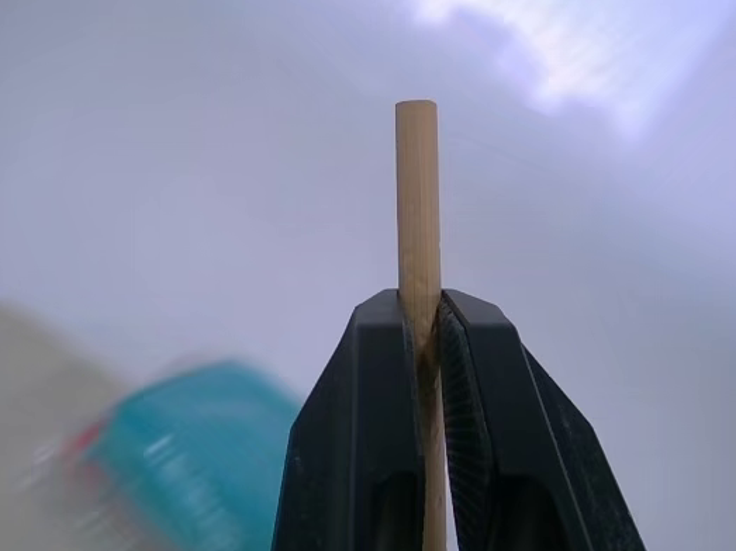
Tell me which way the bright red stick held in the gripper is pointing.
The stick is light tan, not red; it points up.

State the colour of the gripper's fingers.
The gripper's fingers are black.

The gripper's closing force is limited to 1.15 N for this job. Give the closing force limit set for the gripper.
1.15 N

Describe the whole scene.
A dark two-fingered gripper holds a thin wooden stick upright between its jaws. Behind it is a blurry, pale bluish-white surface with a bright patch at the upper right. A blurry teal object with some red beside it sits at the lower left.

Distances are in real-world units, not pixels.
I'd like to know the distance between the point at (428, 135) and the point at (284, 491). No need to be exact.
about 3 in

